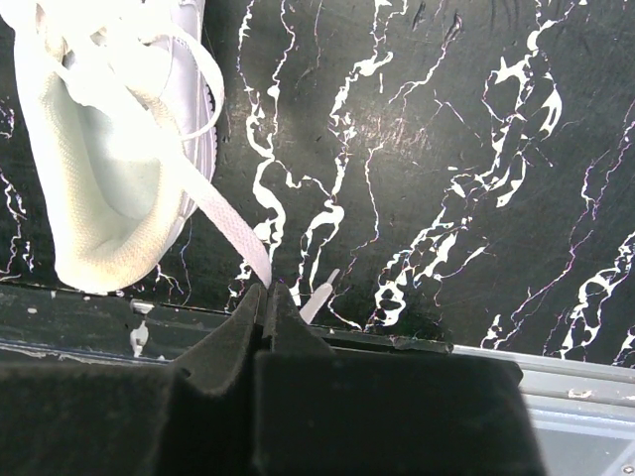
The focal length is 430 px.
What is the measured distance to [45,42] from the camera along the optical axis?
14.7cm

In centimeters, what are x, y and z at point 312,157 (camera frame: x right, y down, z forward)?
(-0.4, -5.2, 27.9)

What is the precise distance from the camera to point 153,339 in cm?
35.5

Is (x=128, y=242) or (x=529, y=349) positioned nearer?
(x=128, y=242)

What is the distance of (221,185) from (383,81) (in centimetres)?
12.1

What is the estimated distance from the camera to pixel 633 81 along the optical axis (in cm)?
26.4

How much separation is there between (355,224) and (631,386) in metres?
0.31

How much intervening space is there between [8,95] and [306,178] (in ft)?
0.63

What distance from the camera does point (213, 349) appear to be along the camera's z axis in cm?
8.6

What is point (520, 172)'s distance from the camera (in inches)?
11.42

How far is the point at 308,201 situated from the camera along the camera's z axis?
295 mm

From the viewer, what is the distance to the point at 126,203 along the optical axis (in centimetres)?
20.6

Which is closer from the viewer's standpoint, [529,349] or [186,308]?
[186,308]

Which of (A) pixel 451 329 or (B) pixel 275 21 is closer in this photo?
(B) pixel 275 21

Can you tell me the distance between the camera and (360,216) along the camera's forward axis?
0.30m

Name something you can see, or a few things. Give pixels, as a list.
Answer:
- white lace (231, 233)

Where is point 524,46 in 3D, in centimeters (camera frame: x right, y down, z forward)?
(11.7, -10.9, 25.1)

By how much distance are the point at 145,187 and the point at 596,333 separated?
14.47 inches
